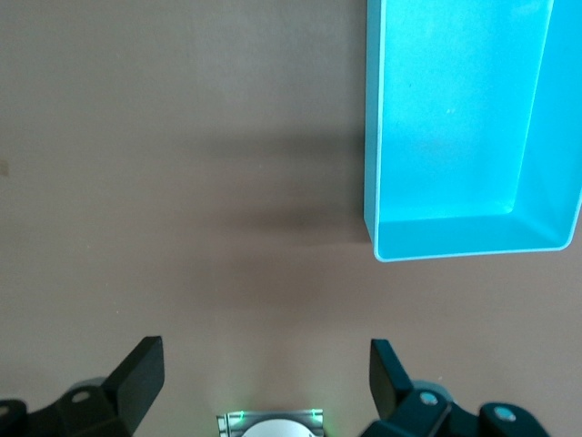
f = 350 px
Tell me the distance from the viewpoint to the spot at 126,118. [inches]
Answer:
Roughly 17.8 inches.
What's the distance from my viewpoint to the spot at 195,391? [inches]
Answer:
24.5 inches.
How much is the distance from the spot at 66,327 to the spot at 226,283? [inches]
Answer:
My estimate is 10.9 inches.
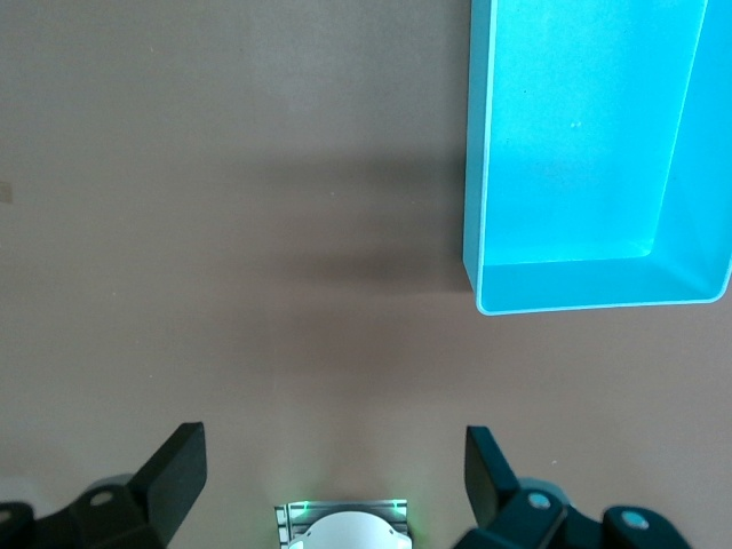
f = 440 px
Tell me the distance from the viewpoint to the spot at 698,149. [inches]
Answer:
Roughly 17.0 inches.
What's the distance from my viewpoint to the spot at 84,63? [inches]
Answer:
16.5 inches.
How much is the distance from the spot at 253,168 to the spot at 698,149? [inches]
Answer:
My estimate is 17.6 inches.
